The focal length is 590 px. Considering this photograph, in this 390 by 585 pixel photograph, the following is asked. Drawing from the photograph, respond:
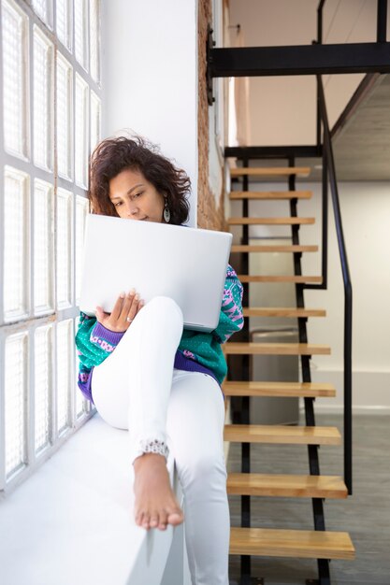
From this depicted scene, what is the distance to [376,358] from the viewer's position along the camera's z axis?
19.3 feet

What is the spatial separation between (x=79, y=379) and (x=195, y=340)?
1.08ft

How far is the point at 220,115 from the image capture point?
381 cm

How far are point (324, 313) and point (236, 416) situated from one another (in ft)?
6.25

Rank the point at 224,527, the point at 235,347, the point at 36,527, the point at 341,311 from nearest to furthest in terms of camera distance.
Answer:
the point at 36,527 → the point at 224,527 → the point at 235,347 → the point at 341,311

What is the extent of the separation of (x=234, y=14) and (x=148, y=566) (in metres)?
6.15

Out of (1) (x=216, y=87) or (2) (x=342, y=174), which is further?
(2) (x=342, y=174)

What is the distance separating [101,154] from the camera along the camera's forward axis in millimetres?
1667

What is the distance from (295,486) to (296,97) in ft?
14.8

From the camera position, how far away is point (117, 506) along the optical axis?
106cm

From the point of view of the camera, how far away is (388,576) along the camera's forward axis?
268cm

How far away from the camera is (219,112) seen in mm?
3736

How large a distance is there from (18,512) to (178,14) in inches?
60.8

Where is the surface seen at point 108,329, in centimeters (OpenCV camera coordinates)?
(-21, 9, 146)

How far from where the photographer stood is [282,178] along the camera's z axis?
18.2ft

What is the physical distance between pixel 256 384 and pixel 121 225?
197 cm

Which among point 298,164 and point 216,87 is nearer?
point 216,87

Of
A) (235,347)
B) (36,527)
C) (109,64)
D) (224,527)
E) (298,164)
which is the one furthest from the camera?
(298,164)

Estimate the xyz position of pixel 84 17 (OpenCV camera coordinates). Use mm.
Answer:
(-323, -807, 1733)

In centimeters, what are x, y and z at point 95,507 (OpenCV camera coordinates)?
(-18, 38, 105)

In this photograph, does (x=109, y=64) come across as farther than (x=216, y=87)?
No

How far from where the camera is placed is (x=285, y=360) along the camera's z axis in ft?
17.6

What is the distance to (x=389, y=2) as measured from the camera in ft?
17.6
